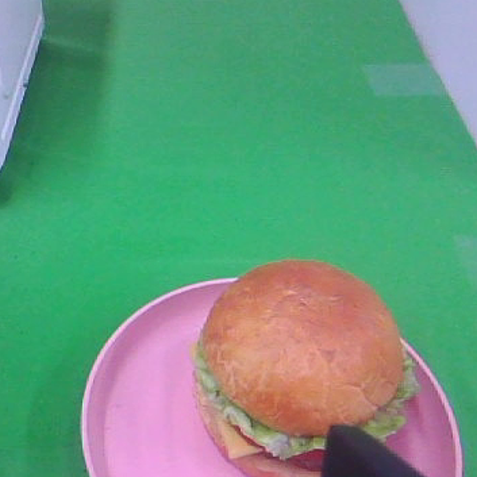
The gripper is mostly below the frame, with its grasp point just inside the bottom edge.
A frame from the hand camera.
The z-distance from the camera to the burger at (300, 349) is 0.30 m.
In the pointing direction, the distance still to close between the jaws and the pink plate at (152, 465) is 0.20 m.
The side offset from the fingertips to the burger at (300, 349) works out to 0.08 m right.
To reach the pink plate at (152, 465), the hand has to go right.
